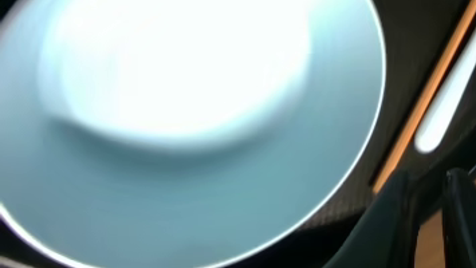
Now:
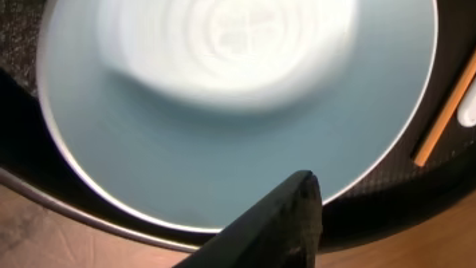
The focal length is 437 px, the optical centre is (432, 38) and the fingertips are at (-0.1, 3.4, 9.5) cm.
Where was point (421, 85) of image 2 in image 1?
[371, 118]
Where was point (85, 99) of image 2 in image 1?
[26, 150]
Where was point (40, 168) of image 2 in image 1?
out of view
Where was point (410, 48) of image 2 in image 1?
[359, 84]
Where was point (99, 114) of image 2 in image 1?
[42, 166]
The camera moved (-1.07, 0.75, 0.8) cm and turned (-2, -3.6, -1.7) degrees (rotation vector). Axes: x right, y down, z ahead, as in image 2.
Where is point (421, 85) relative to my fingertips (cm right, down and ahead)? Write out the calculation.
In image 1: (371, 118)
Lens distortion: small
With the camera's turn undone = (371, 118) rotated by (2, 3.6, 1.7) degrees = (397, 100)
Shift in x = 397 − 421 = -24 px
Pixels from centre = 397 − 432 = -35 px
Depth = (focal length × move right − pixels from centre × move ahead) / shift = (437 × (-1.07) − (-35) × 0.8) / (-24) = (-467.59 − (-28)) / (-24) = -439.59 / (-24) = 18.3 cm
Right of the camera = (x − centre x) × depth / focal length = (421 − 432) × 18.3 / 437 = -0.5 cm
Down from the camera = (y − centre y) × depth / focal length = (85 − 38) × 18.3 / 437 = 2.0 cm
Offset = (right, down, depth) − fingertips = (-0.5, 2.0, 18.3) − (-0.1, 3.4, 9.5) = (-0.4, -1.4, 8.8) cm
Between the fingers? no
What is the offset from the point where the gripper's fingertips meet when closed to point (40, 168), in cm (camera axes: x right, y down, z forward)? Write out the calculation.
In image 1: out of view, so can't triangulate
Depth ≈ 13.2 cm
Right of the camera ≈ -12.0 cm
Down from the camera ≈ 4.0 cm
Offset = (right, down, depth) − fingertips = (-12.0, 4.0, 13.2) − (-0.1, 3.4, 9.5) = (-11.9, 0.6, 3.7) cm
Between the fingers? no
